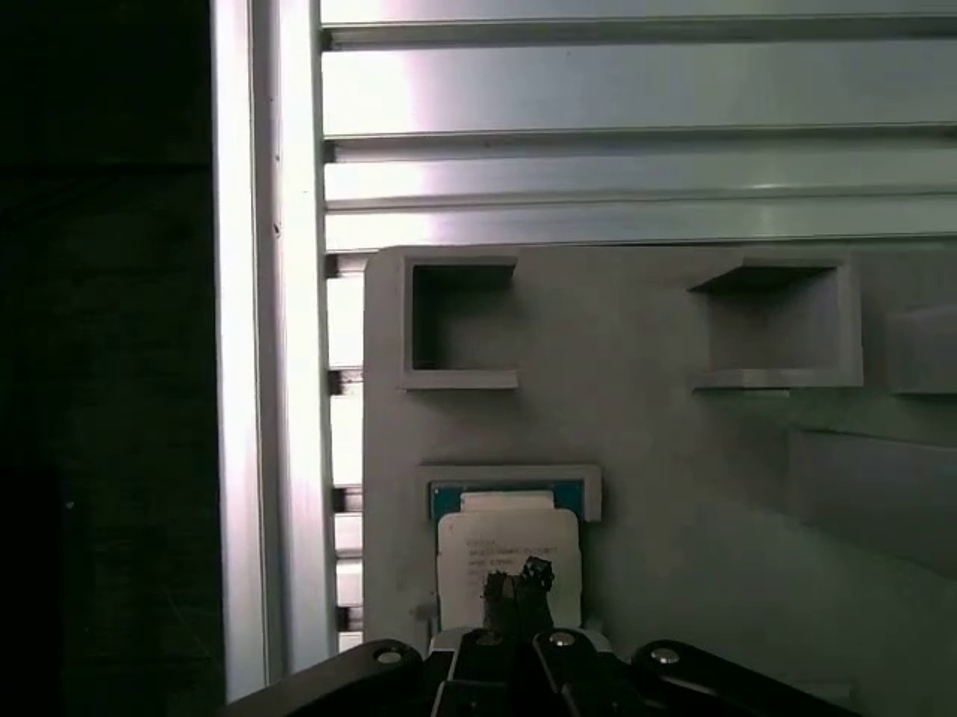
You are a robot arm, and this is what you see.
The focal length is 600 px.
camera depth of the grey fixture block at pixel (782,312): 19cm
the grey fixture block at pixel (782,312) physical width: 5cm
